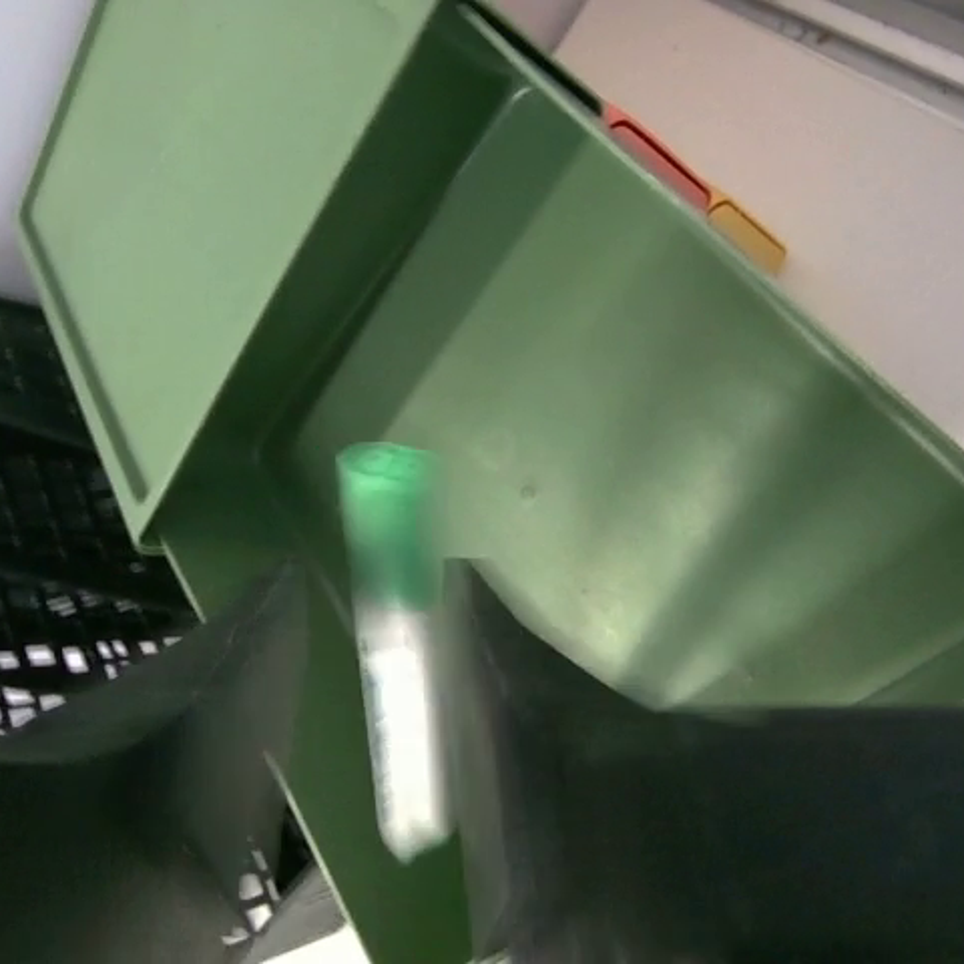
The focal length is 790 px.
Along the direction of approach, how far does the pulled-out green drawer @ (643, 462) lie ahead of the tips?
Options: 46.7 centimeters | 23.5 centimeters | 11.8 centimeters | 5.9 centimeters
5.9 centimeters

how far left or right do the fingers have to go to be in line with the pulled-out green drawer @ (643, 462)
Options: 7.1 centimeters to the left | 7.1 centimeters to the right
7.1 centimeters to the right

